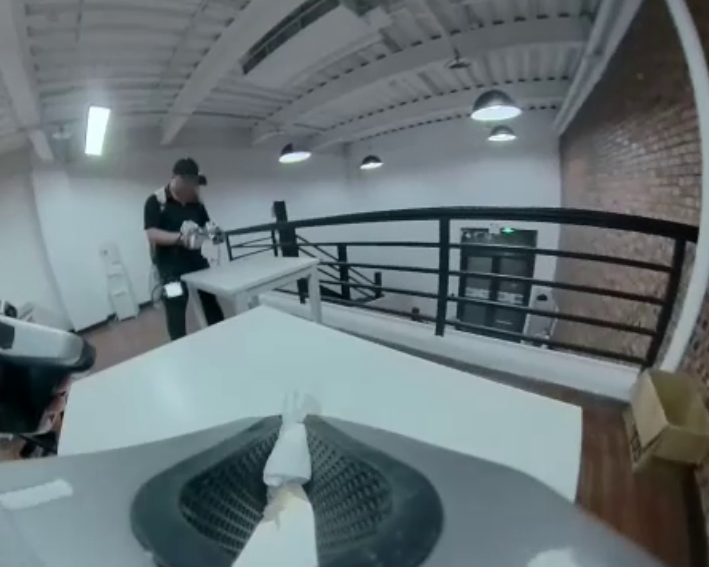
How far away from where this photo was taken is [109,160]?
7.065ft

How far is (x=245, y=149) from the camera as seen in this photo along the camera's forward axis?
3.886 metres

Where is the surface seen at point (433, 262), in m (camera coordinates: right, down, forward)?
(1.677, -0.442, 5.173)

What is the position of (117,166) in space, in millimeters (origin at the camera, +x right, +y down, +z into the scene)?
(-3302, -1817, 2268)

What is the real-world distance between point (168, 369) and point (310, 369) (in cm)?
31.8

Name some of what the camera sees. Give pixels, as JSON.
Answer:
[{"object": "tissue", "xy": [288, 448]}, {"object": "person", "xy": [179, 243]}]

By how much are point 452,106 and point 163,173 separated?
4.808 m

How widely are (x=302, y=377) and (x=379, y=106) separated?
16.422 feet

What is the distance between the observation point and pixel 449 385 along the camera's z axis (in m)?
0.351

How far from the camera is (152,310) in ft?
9.607

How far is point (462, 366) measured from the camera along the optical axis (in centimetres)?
153.7

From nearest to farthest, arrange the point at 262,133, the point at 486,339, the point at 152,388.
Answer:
the point at 152,388 < the point at 486,339 < the point at 262,133

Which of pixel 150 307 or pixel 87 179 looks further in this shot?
pixel 150 307

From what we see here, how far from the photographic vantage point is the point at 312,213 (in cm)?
550.8

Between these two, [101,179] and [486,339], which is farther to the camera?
[101,179]

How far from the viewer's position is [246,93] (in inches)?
104.95

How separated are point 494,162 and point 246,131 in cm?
487.6

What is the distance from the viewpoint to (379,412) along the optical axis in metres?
0.313
